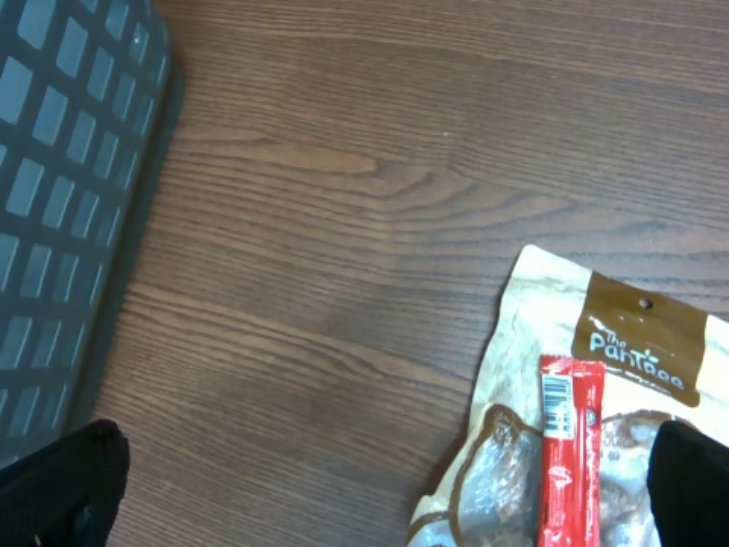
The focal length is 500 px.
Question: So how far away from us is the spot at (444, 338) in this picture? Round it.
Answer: It's 31 cm away.

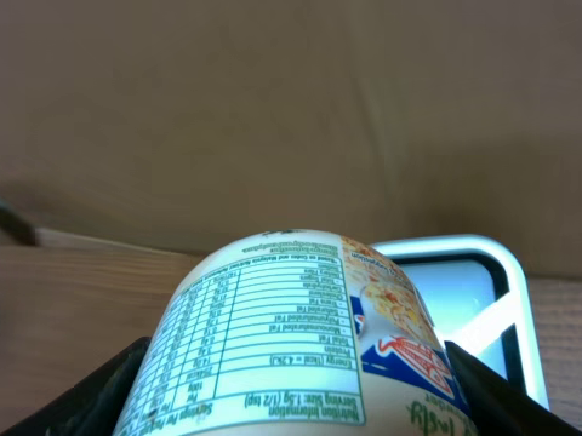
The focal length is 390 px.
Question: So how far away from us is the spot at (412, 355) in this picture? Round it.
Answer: It's 7 cm away.

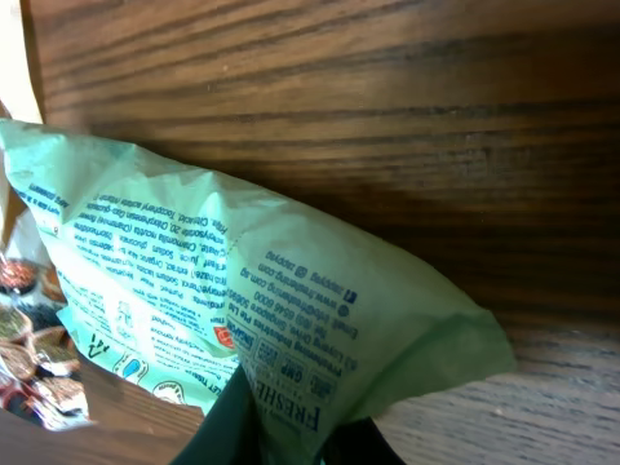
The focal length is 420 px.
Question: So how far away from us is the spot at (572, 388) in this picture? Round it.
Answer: It's 9 cm away.

